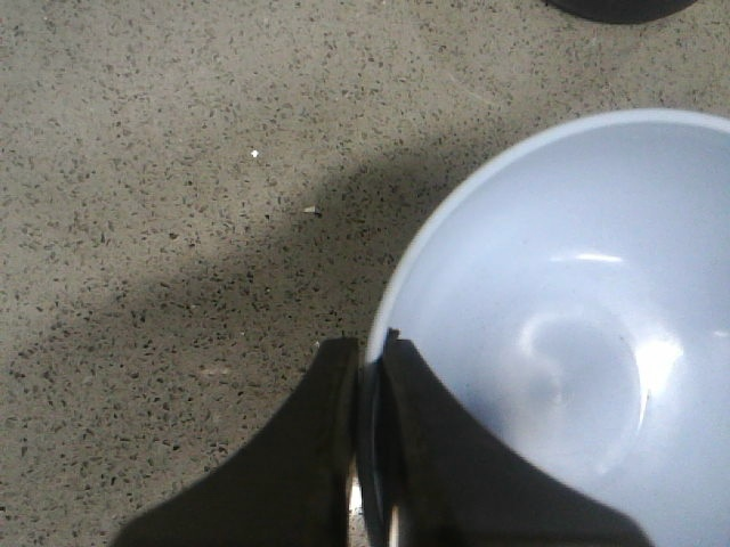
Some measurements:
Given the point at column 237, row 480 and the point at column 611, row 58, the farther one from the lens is the point at column 611, row 58.
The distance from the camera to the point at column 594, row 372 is 7 inches.
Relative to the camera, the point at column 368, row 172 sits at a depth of 10 inches.
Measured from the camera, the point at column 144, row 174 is 10 inches away.
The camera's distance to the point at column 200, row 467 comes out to 9 inches.
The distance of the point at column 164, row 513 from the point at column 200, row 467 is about 7 inches.
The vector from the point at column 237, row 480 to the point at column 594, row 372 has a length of 5 inches.
